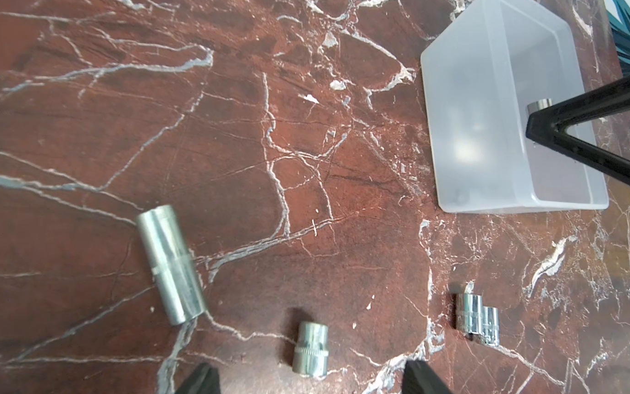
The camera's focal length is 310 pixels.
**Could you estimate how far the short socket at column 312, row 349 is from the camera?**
15.7 centimetres

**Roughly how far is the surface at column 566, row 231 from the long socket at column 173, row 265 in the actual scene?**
40.1 centimetres

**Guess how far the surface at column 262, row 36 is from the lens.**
19.4 centimetres

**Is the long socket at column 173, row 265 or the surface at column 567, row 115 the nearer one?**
the long socket at column 173, row 265

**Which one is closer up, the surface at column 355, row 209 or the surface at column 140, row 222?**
the surface at column 140, row 222

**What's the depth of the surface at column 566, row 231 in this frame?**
34.5 centimetres

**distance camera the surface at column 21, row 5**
13.4 centimetres

